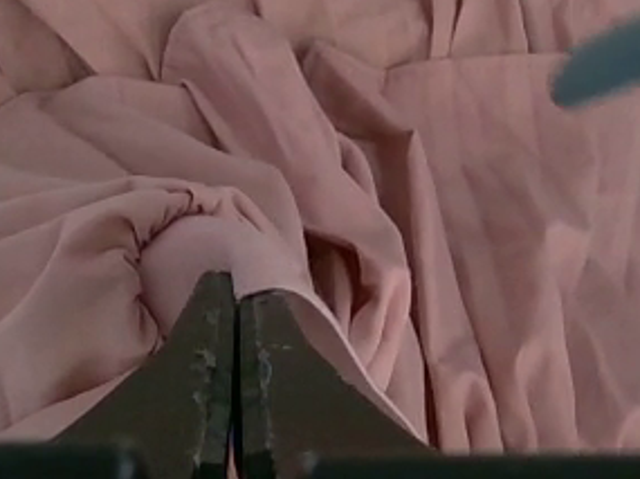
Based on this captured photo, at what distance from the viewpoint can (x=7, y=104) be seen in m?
0.312

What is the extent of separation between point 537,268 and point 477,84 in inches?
3.18

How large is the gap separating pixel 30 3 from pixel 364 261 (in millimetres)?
166

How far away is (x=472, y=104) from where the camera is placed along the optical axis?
1.205 feet

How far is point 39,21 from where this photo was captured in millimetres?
336

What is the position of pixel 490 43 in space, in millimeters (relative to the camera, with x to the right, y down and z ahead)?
(74, -86, 383)

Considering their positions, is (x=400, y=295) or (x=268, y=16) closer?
(x=400, y=295)

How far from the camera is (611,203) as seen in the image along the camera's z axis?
376mm

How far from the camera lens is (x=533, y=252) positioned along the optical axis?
1.153ft

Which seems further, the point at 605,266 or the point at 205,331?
the point at 605,266

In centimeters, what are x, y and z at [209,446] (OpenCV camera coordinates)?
(-1.0, 1.8, 7.9)

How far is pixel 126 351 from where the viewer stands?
0.855 ft

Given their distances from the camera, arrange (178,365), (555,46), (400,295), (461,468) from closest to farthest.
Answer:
(461,468) < (178,365) < (400,295) < (555,46)

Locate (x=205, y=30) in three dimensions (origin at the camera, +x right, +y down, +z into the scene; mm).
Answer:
(-44, -81, 330)

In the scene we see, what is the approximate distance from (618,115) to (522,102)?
4.4 centimetres

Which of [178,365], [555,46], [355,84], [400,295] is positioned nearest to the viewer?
[178,365]

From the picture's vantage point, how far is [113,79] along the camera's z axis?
314 mm

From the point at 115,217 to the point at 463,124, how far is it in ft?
0.528

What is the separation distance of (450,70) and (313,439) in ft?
1.005

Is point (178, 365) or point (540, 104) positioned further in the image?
point (540, 104)

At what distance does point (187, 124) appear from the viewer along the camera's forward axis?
1.045 ft

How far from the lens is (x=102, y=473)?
0.034m

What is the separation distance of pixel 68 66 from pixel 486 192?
0.176 metres
